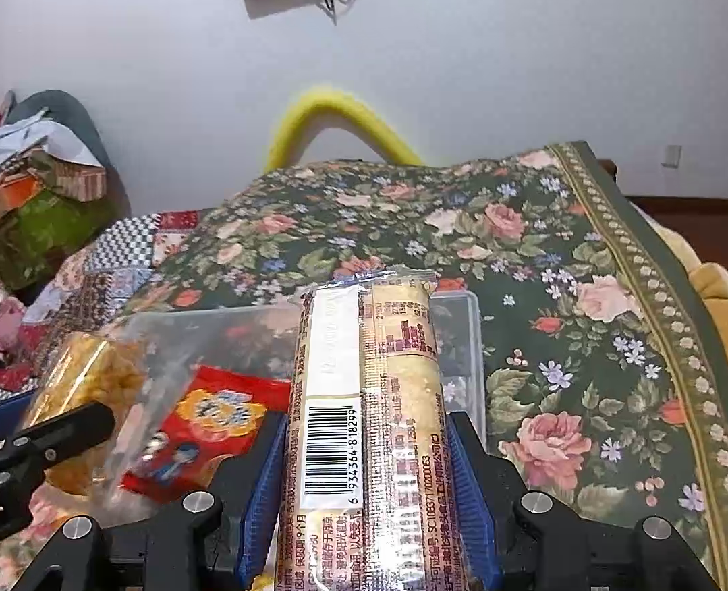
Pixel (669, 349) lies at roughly 23.6 centimetres from the camera.
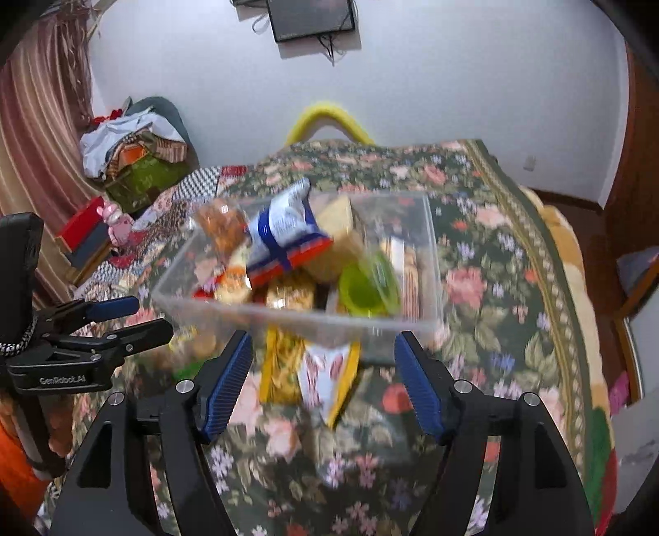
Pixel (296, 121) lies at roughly 123.1 centimetres from the camera.
